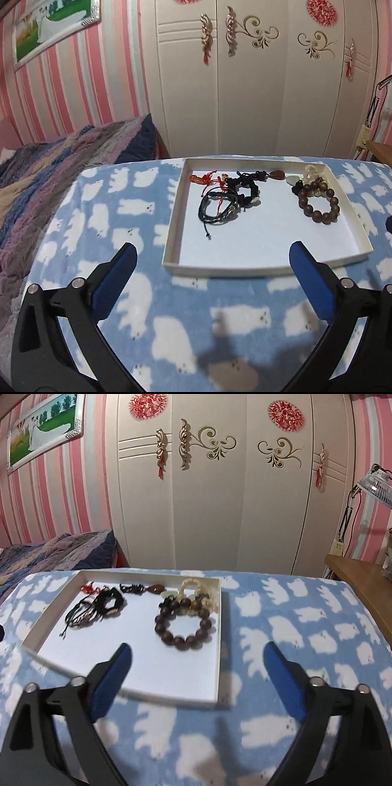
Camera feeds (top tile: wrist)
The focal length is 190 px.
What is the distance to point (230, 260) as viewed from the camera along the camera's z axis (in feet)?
0.833

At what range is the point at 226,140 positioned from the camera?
113.0cm

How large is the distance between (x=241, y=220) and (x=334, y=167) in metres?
0.331

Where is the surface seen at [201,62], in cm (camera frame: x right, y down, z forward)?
(1.4, -70.7, 80.0)

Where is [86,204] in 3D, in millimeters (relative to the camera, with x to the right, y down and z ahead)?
(-236, 20, 350)

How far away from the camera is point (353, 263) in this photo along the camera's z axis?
8.37 inches

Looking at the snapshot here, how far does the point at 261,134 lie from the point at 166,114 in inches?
23.73

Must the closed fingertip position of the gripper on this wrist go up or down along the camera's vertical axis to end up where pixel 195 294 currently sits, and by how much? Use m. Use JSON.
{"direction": "down", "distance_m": 0.097}

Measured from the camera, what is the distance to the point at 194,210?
0.326 metres

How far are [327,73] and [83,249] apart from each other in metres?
1.376

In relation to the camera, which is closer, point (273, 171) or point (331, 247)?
point (331, 247)

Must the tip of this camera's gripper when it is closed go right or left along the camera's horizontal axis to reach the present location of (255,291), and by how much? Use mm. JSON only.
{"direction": "right", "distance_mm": 67}

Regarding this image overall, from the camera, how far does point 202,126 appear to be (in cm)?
107.3

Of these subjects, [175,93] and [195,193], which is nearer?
[195,193]

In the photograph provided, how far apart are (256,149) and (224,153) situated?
222 mm

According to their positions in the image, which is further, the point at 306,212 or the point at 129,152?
the point at 129,152

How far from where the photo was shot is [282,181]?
1.194 feet

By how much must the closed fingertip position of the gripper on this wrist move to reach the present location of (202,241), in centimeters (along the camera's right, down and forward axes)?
(-0.1, 3.8, 15.0)

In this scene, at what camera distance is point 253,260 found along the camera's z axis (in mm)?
250

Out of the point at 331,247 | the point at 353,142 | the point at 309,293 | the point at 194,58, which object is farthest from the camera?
the point at 353,142

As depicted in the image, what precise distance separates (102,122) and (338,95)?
2035 mm

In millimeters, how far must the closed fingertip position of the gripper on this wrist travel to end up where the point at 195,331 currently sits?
146

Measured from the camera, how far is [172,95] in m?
0.938

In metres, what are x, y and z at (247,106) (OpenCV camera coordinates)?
(0.290, -0.524, 0.972)

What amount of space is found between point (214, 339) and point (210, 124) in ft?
3.529

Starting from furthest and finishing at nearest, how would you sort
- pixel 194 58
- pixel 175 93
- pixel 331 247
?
pixel 175 93
pixel 194 58
pixel 331 247

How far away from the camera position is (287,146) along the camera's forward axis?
1.134 metres
